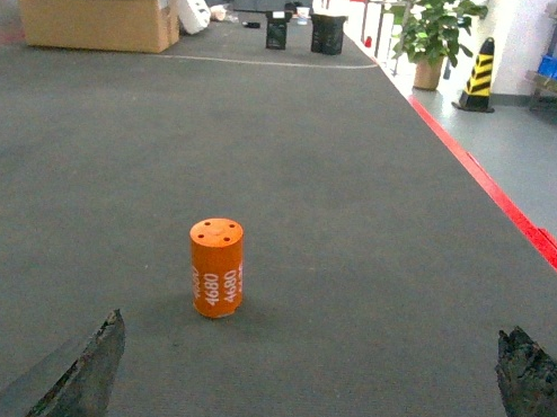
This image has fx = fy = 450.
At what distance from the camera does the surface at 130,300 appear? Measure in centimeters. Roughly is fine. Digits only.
40
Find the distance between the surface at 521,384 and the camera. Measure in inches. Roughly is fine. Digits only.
4
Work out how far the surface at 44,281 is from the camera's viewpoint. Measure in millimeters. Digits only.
422
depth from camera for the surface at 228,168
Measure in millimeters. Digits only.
655
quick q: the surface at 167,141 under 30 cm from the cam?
no
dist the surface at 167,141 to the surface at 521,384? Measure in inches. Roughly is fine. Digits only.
27
